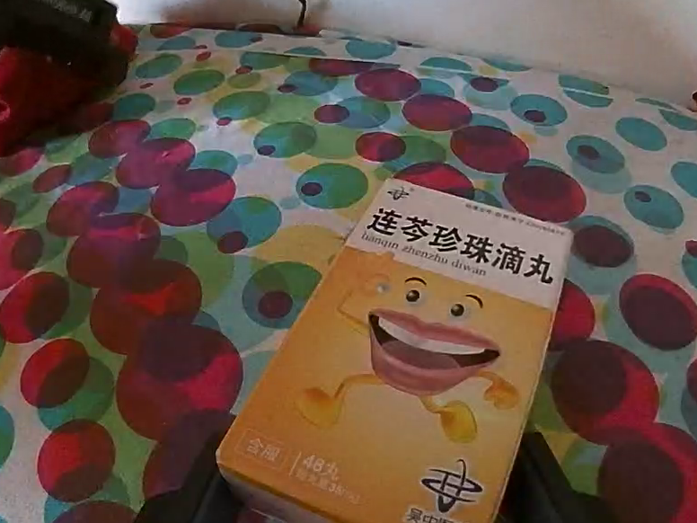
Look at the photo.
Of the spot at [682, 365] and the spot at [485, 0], the spot at [485, 0] is higher.
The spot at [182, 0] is 1.7cm above the work surface.
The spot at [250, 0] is 1.7cm above the work surface.
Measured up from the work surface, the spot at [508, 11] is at 2.5cm.
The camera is 12.1cm above the work surface.
